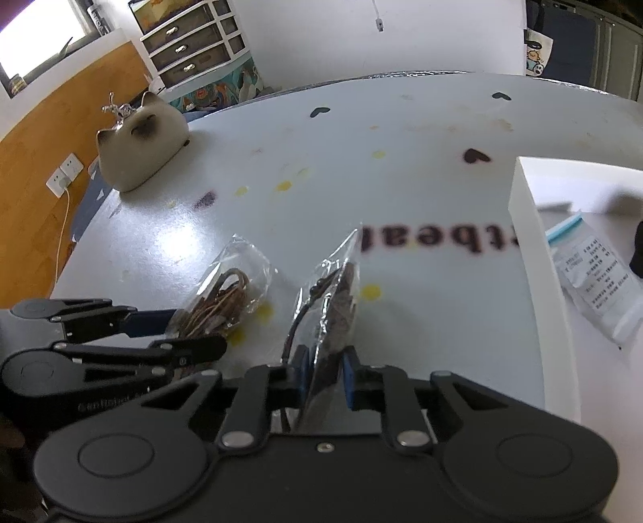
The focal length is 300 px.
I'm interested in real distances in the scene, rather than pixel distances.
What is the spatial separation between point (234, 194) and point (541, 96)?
44.5 cm

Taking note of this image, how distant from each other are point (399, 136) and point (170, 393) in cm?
31.0

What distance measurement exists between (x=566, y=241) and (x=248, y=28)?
1.347 m

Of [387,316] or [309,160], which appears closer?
[387,316]

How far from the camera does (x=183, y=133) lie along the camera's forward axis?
0.433 meters

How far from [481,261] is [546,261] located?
0.200 feet

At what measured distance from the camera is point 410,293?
0.624ft

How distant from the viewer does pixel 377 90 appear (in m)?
0.371

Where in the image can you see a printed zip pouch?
(594, 278)

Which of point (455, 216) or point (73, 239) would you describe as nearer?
point (455, 216)

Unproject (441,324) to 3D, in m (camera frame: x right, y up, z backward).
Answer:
(0.069, -0.028, -0.173)

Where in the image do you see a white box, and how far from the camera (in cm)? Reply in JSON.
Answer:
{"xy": [521, 225], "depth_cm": 17.1}

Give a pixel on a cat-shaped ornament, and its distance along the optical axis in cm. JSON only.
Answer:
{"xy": [136, 149], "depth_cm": 36.7}

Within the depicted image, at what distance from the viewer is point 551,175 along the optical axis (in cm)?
16.3

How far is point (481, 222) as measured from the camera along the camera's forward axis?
205 mm

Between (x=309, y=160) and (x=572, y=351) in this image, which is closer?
(x=572, y=351)

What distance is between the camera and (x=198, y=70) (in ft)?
2.809

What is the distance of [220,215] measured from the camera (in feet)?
0.953

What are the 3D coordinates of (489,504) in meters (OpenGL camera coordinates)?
(0.027, -0.037, -0.034)

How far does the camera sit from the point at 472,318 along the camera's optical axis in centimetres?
16.9
